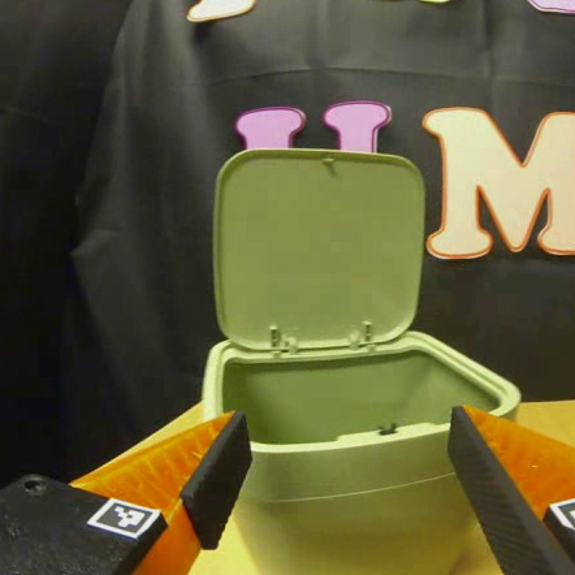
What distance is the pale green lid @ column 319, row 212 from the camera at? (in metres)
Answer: 0.364 metres.
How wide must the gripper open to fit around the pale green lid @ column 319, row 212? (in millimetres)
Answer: 192 millimetres.
